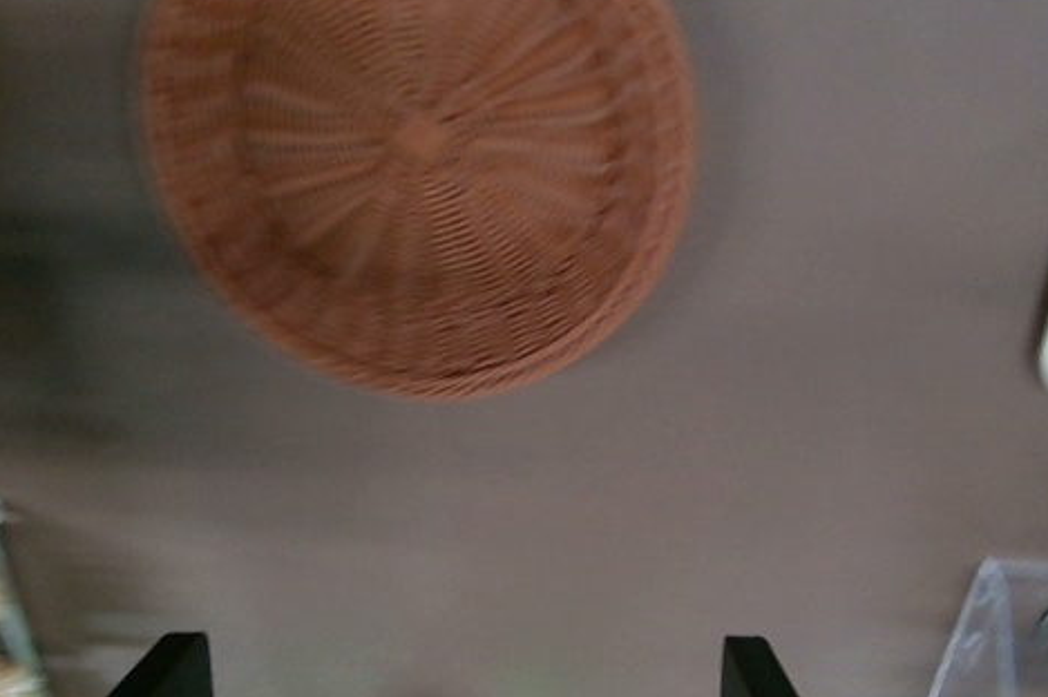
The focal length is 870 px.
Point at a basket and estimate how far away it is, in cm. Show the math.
Position in the image: (421, 115)
Opposite edges: (144, 113), (691, 113)
Span in pixels = 691 - 144 = 547 px
True span ~ 28.9 cm
Distance = focal length * true span / span in pixels = 870 * 28.9 / 547 = 46.0 cm
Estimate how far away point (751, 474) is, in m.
0.593
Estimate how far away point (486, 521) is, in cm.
63.1
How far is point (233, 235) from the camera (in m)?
0.506
